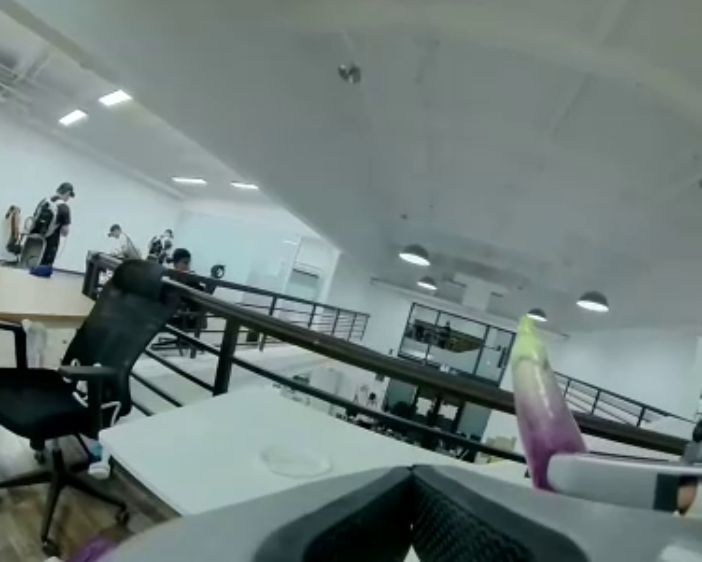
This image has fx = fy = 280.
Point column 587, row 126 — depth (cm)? Roughly 223.2 centimetres.
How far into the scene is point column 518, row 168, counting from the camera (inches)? Depth: 128.8 inches.
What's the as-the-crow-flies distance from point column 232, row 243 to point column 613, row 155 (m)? Around 7.213 metres, point to point.
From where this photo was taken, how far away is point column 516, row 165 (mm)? Depth: 3230 millimetres.
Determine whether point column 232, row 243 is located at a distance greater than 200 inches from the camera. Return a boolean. true
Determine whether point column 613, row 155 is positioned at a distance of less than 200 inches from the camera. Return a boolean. true
